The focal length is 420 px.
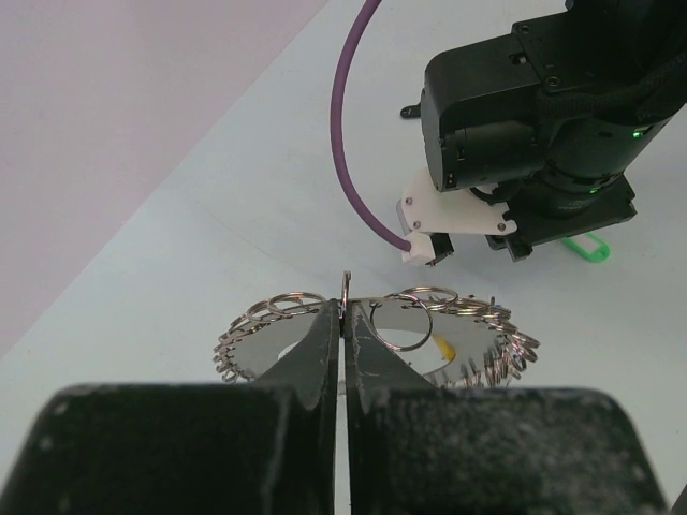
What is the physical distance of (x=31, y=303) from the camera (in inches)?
23.32

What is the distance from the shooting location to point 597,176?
0.235 m

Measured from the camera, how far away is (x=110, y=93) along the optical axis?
1.772ft

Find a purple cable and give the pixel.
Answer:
(338,150)

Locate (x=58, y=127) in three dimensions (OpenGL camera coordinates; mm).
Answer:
(-360, 167, -518)

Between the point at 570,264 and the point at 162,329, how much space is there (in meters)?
0.459

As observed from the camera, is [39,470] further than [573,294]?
No

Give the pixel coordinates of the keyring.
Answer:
(478, 341)

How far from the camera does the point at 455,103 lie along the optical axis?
0.628 feet

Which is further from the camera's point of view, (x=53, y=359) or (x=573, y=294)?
(x=53, y=359)

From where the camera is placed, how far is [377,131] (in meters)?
0.535

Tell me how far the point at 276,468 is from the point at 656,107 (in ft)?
0.699

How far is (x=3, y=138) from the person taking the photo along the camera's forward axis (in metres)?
0.485

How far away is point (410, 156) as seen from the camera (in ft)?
1.634

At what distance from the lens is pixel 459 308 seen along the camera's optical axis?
6.54 inches

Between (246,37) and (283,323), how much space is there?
60.4 cm

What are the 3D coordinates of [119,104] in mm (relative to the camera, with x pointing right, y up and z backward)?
(-303, 208, -554)

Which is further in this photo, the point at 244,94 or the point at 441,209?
the point at 244,94

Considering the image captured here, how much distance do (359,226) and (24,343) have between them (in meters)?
0.512
